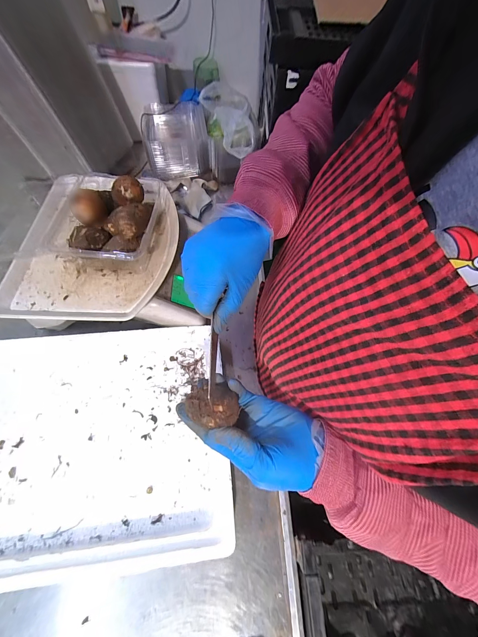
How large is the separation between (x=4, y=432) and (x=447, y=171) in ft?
1.874

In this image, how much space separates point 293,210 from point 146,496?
1.325 ft

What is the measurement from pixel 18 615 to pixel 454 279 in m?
0.550

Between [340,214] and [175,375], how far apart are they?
34.6 centimetres

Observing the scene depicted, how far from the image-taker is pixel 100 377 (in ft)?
1.377

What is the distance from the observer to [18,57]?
40.6 centimetres

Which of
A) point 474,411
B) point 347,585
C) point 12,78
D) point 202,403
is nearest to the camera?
point 474,411

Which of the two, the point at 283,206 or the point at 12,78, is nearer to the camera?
the point at 283,206

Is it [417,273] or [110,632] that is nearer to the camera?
[417,273]

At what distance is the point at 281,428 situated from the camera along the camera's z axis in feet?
0.840

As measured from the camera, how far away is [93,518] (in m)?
0.343

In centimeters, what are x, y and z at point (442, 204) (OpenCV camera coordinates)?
(11.2, -6.3, 14.3)

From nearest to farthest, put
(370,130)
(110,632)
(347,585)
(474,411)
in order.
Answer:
(474,411), (370,130), (110,632), (347,585)

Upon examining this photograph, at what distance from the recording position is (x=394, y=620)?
49.8cm

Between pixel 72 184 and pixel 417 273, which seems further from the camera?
pixel 72 184

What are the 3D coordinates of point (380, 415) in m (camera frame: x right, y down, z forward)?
(0.090, 0.061, 0.170)

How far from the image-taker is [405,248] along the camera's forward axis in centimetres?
14.7

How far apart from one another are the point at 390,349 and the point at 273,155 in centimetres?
21.6

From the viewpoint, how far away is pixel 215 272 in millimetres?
234

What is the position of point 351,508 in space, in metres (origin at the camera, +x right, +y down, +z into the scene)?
(0.093, 0.158, 0.224)

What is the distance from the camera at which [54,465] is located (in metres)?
0.365

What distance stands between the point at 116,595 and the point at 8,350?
37.3 cm

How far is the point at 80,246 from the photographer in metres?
0.355
